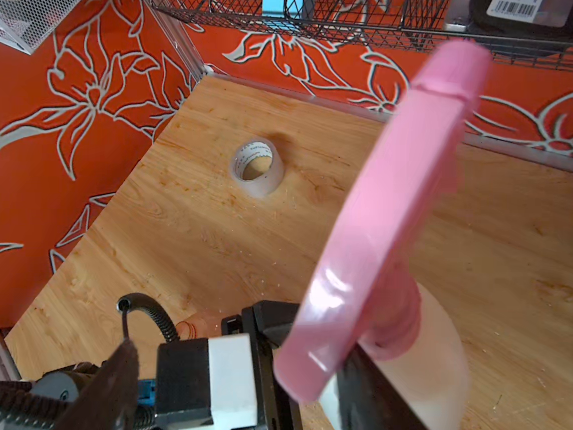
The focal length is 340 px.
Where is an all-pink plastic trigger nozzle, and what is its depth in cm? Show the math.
Location: (360, 305)
Endpoints: (333, 374), (479, 46)
Size in pixels = √((479 - 333)² + (374 - 46)²) = 359 px
Actual size ≈ 7.9 cm
Depth = focal length × actual size / size in pixels = 340 × 7.9 / 359 = 7.5 cm
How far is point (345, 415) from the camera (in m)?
0.08
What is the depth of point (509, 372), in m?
0.37
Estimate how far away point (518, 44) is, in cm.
24.4
